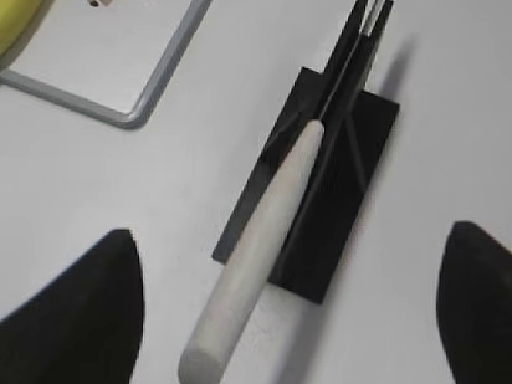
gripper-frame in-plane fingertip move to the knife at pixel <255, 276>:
0.015 m left, 0.080 m down
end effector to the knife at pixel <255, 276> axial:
0.110 m
